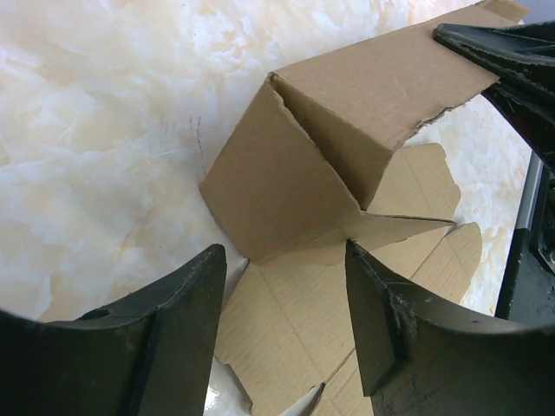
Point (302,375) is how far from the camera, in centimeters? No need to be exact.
roughly 20 centimeters
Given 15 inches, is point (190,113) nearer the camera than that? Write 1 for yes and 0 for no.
1
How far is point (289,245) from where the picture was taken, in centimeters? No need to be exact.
roughly 15 centimeters
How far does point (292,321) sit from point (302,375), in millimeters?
roughly 32 millimeters
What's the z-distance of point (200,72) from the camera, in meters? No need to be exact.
roughly 0.20 meters
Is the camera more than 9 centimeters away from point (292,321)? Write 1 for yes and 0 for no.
1
